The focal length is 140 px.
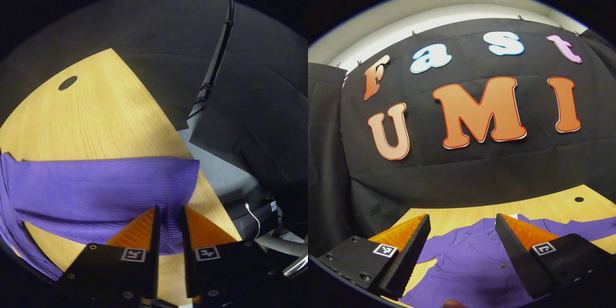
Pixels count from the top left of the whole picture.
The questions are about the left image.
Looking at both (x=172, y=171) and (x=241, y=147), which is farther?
(x=241, y=147)

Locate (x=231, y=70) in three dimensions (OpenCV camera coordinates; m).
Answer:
(0.275, -0.357, 0.356)

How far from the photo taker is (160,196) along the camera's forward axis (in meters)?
0.139

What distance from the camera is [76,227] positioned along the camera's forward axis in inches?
4.97

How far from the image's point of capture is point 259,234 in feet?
1.175

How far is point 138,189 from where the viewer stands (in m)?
0.144

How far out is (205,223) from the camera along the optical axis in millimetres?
95

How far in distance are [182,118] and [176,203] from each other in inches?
31.81

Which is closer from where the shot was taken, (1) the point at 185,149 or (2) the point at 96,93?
(1) the point at 185,149

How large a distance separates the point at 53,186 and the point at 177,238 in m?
0.179

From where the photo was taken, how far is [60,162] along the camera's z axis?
0.540ft

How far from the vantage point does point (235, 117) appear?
553 mm

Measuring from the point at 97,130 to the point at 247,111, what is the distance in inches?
22.90

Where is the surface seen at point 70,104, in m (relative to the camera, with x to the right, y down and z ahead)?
(-0.156, -0.103, 0.204)

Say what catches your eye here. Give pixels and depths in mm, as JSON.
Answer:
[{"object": "pale wooden table", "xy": [96, 123], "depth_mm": 181}, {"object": "sleeve cuff", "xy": [171, 233], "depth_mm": 120}]

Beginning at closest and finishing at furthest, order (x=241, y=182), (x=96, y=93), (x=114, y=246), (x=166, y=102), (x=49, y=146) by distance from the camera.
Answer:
1. (x=114, y=246)
2. (x=49, y=146)
3. (x=96, y=93)
4. (x=166, y=102)
5. (x=241, y=182)

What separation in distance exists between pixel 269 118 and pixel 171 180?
54.1 cm

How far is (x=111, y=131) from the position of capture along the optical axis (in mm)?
174
